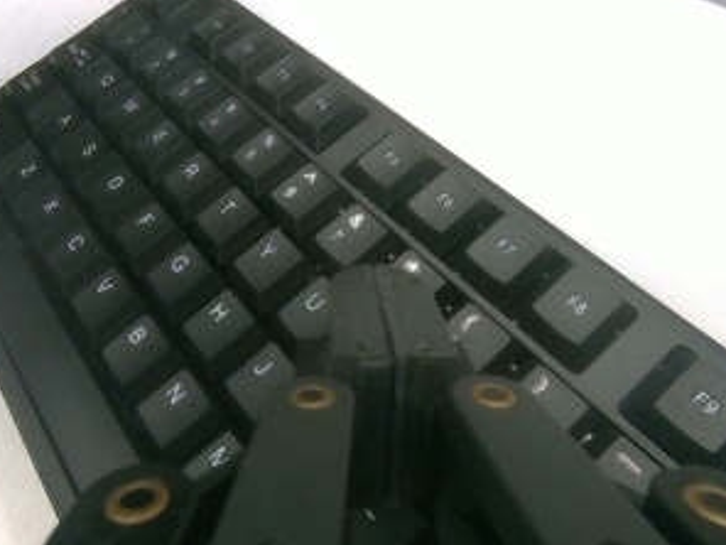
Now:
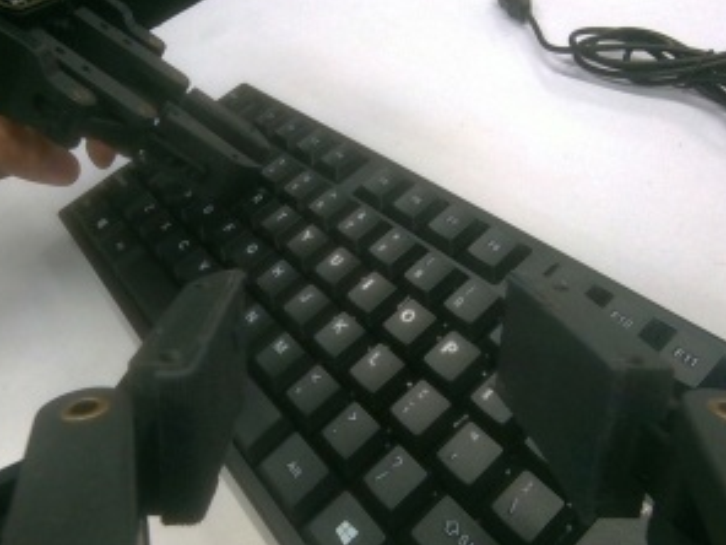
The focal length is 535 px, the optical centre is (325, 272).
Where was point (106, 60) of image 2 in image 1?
out of view
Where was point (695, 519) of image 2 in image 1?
on the gripper
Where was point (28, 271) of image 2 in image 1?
out of view
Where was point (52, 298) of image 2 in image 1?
out of view
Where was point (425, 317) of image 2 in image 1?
hidden
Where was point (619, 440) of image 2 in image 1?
on the gripper
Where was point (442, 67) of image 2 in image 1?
out of view
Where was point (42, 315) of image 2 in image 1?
out of view
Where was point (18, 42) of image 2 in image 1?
out of view
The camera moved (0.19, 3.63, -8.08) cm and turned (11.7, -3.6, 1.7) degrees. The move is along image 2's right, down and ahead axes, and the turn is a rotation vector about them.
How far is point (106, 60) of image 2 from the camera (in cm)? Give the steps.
Same point in image 1: out of view, so can't triangulate
Depth ≈ 21.9 cm
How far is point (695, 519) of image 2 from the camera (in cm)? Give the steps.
Same point in image 1: it moves with the camera, so can't triangulate
Depth ≈ 6.0 cm
